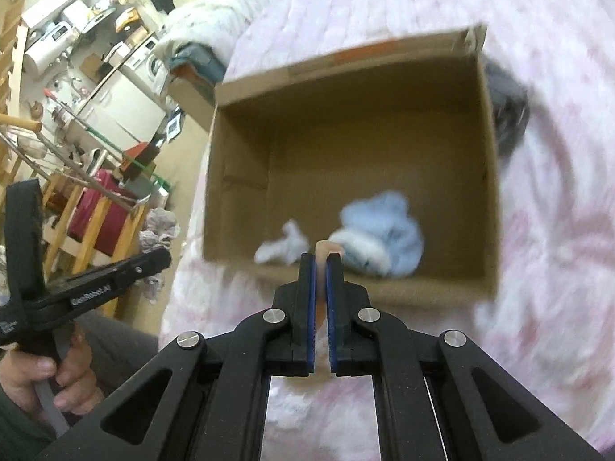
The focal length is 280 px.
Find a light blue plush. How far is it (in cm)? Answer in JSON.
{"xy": [383, 214], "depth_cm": 23.9}
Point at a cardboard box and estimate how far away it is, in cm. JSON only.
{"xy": [309, 138], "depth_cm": 35.1}
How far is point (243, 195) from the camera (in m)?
0.337
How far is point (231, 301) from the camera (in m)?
0.321
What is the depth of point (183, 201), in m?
1.481
